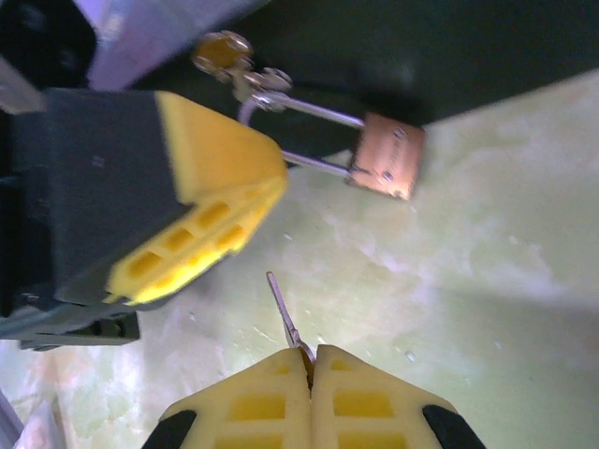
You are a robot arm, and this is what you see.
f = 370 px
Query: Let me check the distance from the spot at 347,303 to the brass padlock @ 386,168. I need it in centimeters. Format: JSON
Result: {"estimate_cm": 5.7}
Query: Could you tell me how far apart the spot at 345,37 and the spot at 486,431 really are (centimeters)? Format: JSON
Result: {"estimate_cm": 13.1}
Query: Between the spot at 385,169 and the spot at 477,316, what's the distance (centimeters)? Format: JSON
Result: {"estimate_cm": 6.2}
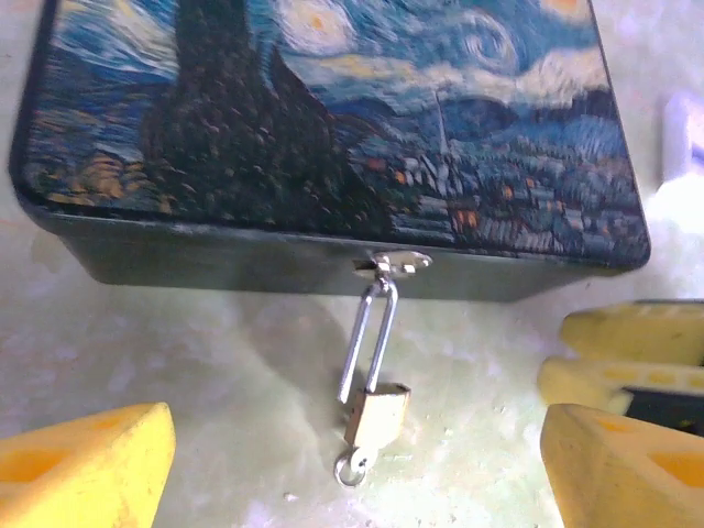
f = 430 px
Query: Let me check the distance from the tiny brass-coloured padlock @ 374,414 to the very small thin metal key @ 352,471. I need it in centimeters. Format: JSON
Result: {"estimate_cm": 3.5}
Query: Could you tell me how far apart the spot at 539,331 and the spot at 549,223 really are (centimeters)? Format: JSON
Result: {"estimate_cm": 11.3}
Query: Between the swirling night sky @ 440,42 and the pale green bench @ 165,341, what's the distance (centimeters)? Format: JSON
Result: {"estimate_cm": 18.0}
